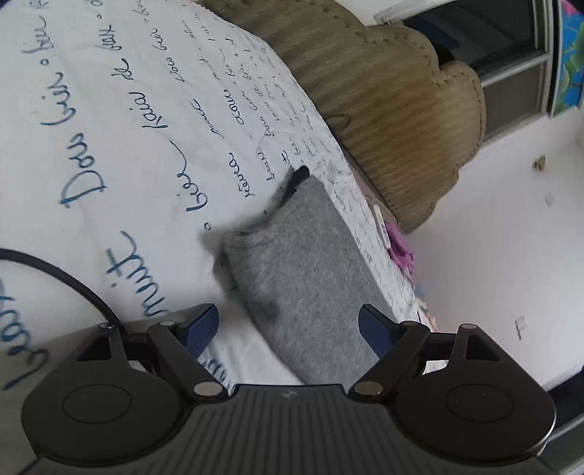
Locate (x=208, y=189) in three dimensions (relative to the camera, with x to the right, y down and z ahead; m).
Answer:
(-0.054, -0.038, 0.173)

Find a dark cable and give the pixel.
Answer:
[55,270]

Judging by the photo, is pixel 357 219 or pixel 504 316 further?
pixel 504 316

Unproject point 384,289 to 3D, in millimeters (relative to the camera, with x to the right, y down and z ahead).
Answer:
(182, 84, 506)

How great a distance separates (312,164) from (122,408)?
426mm

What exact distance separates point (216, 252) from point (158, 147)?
0.074 meters

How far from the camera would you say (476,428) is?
3.8 cm

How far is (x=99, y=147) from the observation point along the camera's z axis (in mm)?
105

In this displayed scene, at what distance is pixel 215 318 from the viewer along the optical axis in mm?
129

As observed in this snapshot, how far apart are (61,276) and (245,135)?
0.223 metres

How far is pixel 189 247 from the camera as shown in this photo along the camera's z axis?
0.463ft

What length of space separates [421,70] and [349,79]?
0.997 feet

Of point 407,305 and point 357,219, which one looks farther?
point 407,305

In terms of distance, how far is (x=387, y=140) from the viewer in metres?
1.117

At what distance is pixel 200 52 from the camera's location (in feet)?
0.771

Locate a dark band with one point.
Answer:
[298,175]

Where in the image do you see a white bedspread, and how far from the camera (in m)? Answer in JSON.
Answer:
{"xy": [110, 110], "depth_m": 0.115}

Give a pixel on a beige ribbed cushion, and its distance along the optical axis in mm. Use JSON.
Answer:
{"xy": [383, 91], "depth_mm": 878}

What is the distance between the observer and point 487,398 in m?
0.047

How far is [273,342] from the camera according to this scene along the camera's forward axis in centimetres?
16.7

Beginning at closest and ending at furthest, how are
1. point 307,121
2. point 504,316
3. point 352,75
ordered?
point 307,121
point 352,75
point 504,316

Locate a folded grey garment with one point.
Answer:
[303, 256]

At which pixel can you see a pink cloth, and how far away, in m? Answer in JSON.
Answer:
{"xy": [400, 249], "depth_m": 1.027}
